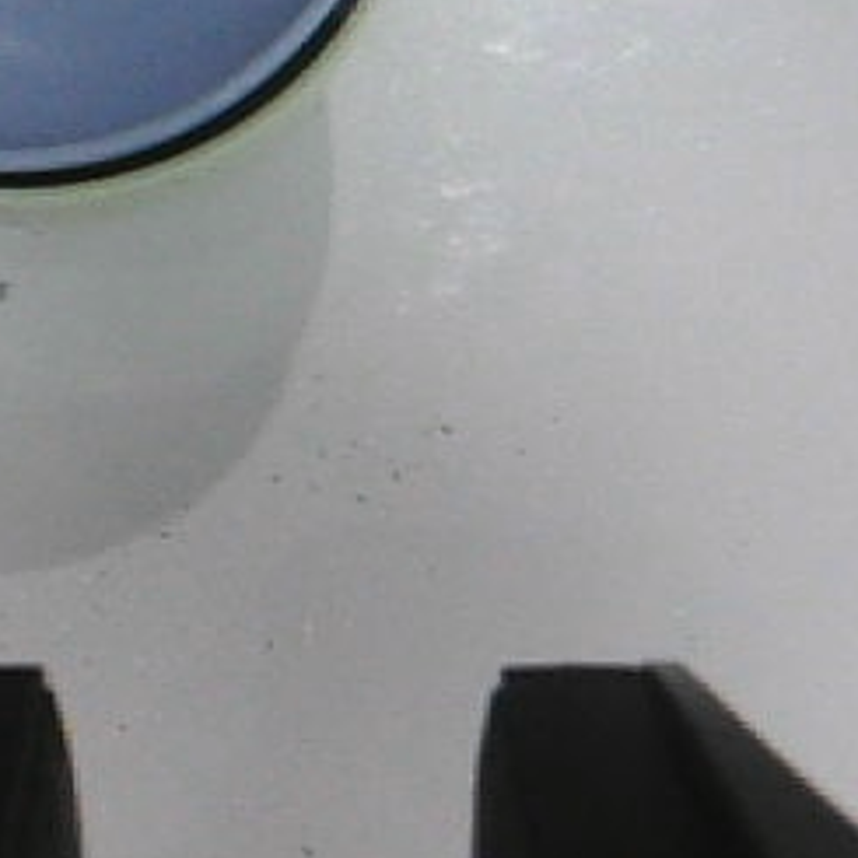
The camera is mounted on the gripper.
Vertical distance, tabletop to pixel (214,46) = 0.024 m
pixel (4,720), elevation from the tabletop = 0.216 m
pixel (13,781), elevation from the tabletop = 0.220 m
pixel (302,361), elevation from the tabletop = 0.000 m
